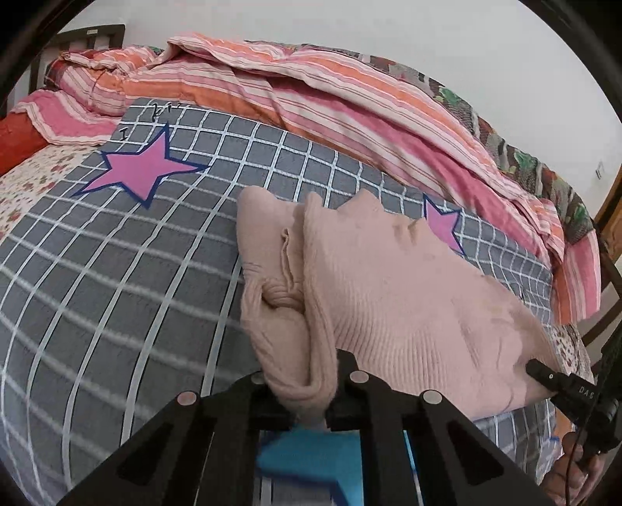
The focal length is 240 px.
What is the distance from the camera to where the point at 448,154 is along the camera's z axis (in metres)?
0.328

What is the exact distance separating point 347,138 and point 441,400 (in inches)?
14.69

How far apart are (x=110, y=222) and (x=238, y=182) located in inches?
6.80

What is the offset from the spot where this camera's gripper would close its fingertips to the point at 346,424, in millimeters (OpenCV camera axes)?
(13, 16, -64)

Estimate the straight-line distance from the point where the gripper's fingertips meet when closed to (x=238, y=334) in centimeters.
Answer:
5.1

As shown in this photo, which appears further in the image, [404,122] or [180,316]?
[404,122]

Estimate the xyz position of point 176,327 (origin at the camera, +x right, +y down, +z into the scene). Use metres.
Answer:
(-0.086, 0.037, 0.137)

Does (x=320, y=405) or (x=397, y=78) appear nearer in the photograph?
(x=320, y=405)

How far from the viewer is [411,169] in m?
0.353

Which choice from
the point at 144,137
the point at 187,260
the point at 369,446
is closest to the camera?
the point at 369,446

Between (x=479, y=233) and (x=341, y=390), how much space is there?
0.438m

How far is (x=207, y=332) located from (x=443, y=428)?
5.57 inches

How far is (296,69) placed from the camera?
0.271 metres

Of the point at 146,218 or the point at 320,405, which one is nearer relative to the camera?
the point at 320,405

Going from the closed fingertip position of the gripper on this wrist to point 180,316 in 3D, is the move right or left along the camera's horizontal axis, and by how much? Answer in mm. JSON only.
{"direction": "left", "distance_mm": 86}

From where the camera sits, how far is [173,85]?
0.279 meters

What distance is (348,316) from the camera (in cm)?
12.9

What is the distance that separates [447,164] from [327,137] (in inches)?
8.54

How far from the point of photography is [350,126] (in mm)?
325

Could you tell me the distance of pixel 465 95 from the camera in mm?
386

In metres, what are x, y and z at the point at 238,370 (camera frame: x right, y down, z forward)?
(-0.043, 0.061, 0.134)

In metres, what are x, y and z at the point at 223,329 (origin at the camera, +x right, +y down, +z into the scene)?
(-0.057, 0.039, 0.150)

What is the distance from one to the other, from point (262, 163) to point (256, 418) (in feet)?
1.033

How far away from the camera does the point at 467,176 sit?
0.343 metres

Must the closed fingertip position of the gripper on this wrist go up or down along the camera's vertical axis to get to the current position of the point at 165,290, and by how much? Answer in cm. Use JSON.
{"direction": "up", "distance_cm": 2.0}

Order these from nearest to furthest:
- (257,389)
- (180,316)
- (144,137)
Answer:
(257,389) → (180,316) → (144,137)

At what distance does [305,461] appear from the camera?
10.5 centimetres
